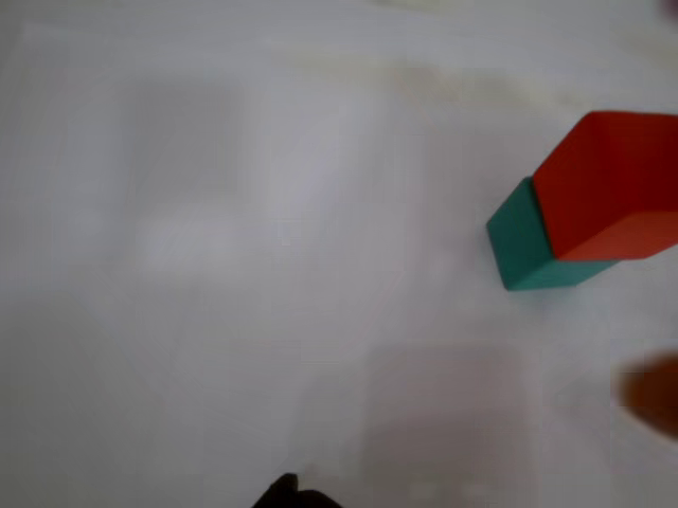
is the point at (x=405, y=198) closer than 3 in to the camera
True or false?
false
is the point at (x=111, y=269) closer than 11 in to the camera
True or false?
true
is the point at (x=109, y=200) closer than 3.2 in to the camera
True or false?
false
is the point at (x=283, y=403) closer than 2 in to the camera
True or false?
false
